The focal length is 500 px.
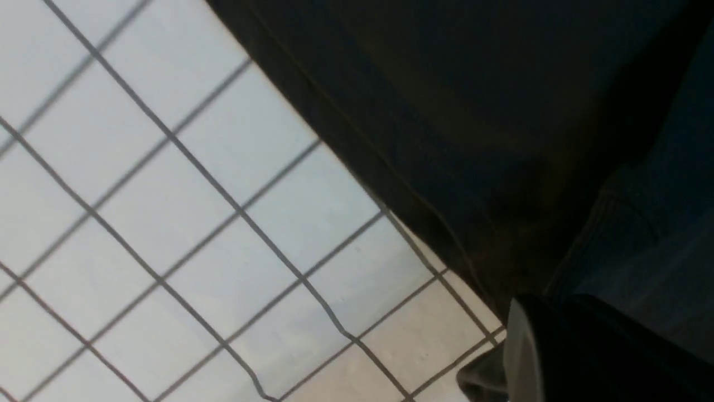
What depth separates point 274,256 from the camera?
0.221m

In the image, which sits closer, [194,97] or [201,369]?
[194,97]

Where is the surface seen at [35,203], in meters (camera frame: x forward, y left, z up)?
(0.204, 0.130, 0.001)

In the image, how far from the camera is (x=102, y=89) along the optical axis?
0.194 meters

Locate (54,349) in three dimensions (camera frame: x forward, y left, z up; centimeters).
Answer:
(22.0, 13.2, -6.2)

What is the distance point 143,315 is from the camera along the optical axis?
0.220 meters

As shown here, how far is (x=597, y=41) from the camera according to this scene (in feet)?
0.658

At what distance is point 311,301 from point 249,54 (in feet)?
0.356

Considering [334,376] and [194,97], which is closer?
[194,97]

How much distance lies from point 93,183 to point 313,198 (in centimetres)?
8.8

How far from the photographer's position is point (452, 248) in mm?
219

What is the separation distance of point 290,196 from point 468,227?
0.077m

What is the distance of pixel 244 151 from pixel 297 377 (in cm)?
10.9

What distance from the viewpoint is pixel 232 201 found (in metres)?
0.212

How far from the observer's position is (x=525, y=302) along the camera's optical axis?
0.110 metres

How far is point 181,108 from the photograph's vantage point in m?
0.197

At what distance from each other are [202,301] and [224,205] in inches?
1.81

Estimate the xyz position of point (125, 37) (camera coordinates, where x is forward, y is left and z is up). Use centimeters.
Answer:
(18.9, 8.7, 6.4)

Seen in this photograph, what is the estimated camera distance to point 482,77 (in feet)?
0.664

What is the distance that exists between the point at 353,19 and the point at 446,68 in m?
0.041
